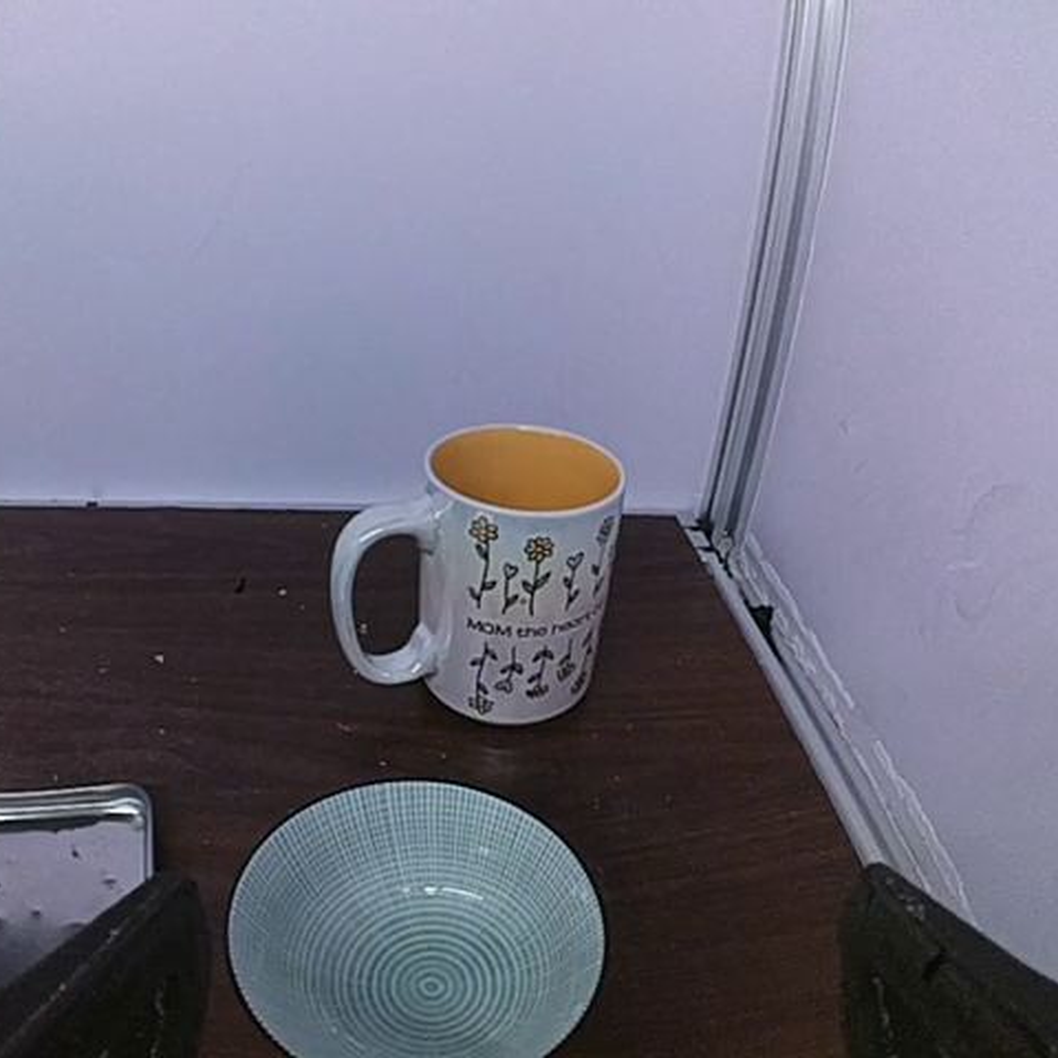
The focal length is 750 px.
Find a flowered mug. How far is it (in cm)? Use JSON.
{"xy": [514, 519], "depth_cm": 28.3}
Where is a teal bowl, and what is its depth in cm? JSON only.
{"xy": [413, 920], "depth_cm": 23.2}
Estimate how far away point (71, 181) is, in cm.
40.4
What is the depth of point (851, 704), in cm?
41.5
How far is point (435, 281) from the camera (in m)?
0.47
